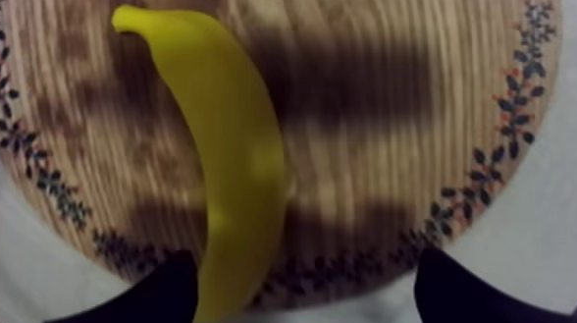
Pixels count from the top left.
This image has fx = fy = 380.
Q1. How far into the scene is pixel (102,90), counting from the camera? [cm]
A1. ~17.6cm

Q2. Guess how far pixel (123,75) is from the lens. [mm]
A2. ~173mm

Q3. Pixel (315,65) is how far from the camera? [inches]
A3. ~6.7in

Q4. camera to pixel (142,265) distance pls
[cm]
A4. ~19.8cm

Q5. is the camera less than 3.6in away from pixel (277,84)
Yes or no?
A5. No

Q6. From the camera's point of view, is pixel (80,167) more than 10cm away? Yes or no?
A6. Yes

